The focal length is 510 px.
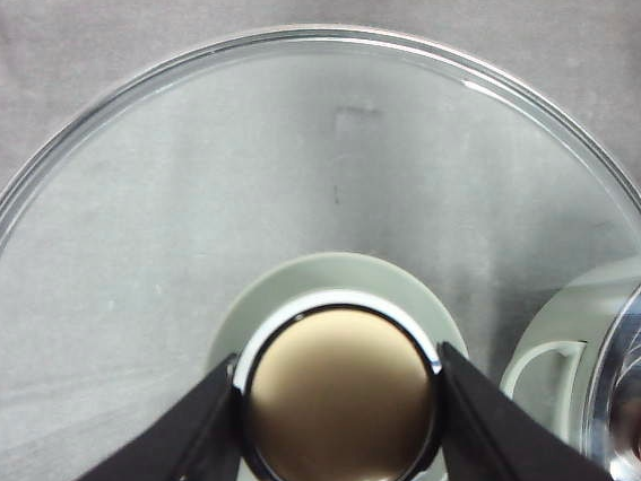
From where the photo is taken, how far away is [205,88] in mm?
445

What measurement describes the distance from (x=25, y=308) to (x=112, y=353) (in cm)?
7.7

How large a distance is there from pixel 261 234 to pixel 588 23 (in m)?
0.347

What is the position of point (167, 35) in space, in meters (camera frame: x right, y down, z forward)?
(-0.134, -0.180, 0.460)

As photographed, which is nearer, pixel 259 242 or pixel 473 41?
pixel 259 242

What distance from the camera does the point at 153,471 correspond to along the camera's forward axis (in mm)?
73

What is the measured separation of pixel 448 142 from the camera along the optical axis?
427mm

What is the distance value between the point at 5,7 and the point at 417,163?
39.2 centimetres

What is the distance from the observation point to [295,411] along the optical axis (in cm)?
9.8

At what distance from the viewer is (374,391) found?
0.098 metres

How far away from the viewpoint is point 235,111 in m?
0.440

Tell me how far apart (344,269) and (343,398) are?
0.035m

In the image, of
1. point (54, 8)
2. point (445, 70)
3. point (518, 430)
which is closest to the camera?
point (518, 430)

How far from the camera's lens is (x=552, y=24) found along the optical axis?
45.2 cm

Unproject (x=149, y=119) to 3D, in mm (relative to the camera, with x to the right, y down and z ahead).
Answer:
(-143, -102, 441)

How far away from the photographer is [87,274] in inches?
16.13

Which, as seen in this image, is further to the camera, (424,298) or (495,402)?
(424,298)

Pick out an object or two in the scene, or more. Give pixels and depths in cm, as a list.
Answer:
- lid knob (339, 412): 9.7 cm
